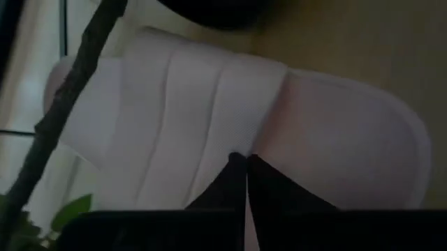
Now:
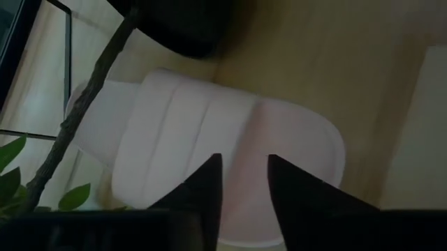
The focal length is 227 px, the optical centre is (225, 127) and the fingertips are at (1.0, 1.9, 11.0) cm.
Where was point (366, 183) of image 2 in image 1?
out of view
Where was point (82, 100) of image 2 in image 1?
[66, 89]
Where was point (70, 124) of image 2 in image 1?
[48, 126]
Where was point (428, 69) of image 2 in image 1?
out of view
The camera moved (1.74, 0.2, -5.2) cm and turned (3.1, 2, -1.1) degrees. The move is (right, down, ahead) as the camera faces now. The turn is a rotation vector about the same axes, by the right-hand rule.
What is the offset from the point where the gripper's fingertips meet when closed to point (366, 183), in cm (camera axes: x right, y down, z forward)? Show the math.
In image 1: out of view, so can't triangulate
Estimated depth ≈ 13.6 cm
Right of the camera ≈ 8.6 cm
Down from the camera ≈ 3.4 cm
From the fingertips = (right, down, depth) - fingertips = (8.6, 3.4, 13.6) - (1.0, 1.9, 11.0) = (7.6, 1.5, 2.6) cm
If I closed now, would that point be between the fingertips? no
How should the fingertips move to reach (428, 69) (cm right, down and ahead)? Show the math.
In image 1: out of view, so can't triangulate
Estimated depth ≈ 13.3 cm
Right of the camera ≈ 12.1 cm
Down from the camera ≈ -3.5 cm
From the fingertips = (right, down, depth) - fingertips = (12.1, -3.5, 13.3) - (1.0, 1.9, 11.0) = (11.1, -5.4, 2.3) cm
If I closed now, would that point be between the fingertips? no
